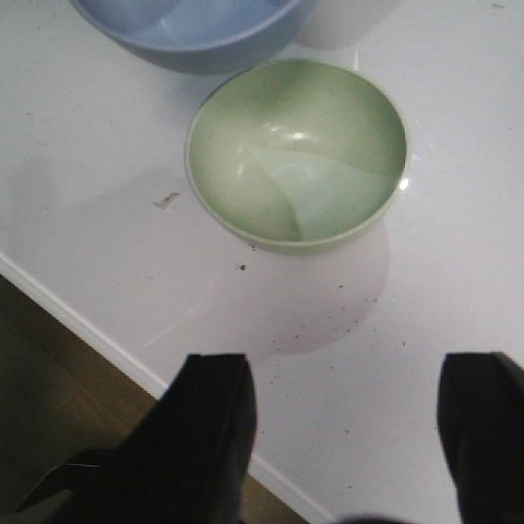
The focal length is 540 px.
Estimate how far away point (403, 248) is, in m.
0.36
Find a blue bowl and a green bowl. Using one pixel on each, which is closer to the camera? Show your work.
Blue bowl: at (182, 35), depth ~ 30.8 cm
Green bowl: at (297, 146), depth ~ 36.6 cm
Comparison: 30.8 < 36.6
Closer: blue bowl
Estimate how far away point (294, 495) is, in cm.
29.5
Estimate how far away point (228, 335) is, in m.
0.33
